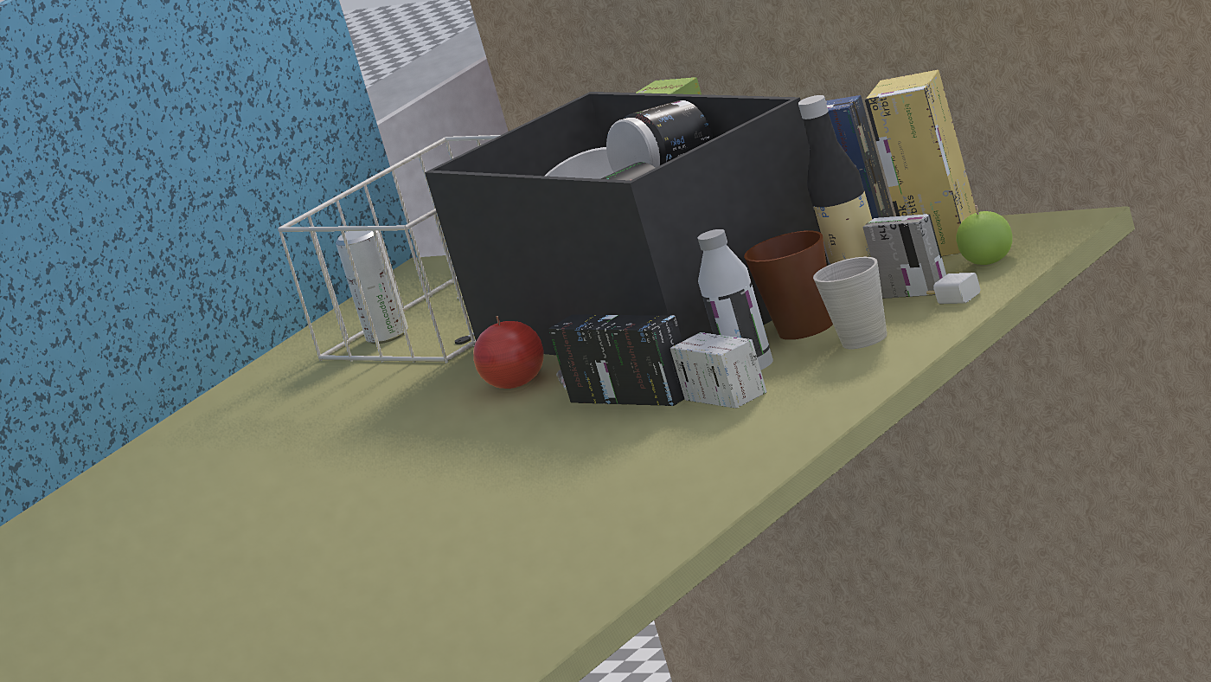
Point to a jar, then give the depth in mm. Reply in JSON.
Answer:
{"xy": [656, 135], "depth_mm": 5080}

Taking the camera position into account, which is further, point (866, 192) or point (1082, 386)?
point (1082, 386)

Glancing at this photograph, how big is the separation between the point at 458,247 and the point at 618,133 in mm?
240

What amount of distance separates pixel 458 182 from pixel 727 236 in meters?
0.350

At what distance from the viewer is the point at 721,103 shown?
5122 millimetres

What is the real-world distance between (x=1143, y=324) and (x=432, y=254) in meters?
1.730

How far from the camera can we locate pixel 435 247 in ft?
22.684

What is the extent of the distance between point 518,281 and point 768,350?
0.381m

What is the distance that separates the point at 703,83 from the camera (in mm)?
5678

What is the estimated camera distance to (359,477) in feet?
16.065

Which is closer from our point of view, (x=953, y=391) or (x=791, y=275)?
(x=791, y=275)

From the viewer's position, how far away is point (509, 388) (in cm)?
503.9

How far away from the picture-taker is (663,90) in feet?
17.332

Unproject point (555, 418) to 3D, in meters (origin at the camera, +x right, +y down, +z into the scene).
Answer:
(-0.054, 0.085, 4.900)

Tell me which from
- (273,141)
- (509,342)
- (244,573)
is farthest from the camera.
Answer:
(273,141)

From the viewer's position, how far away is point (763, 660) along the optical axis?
601.4cm

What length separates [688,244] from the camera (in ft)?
16.187

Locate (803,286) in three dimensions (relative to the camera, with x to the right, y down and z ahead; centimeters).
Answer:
(21.6, -5.9, 489.8)
